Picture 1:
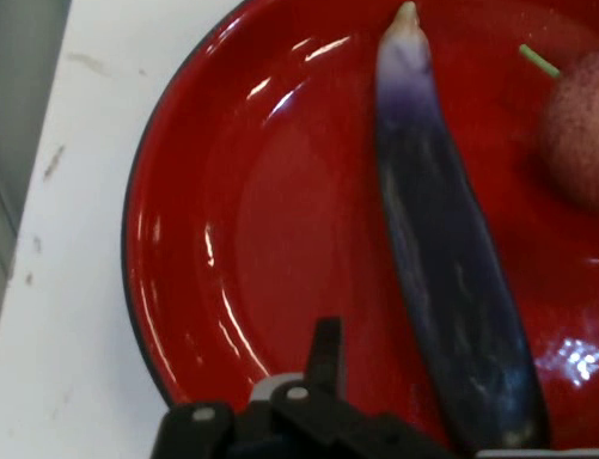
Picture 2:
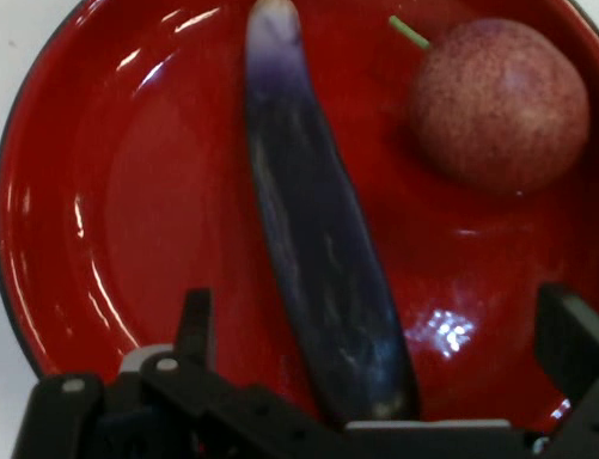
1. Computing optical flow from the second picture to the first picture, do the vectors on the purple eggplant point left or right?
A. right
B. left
A
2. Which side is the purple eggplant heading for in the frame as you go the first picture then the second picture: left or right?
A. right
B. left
B
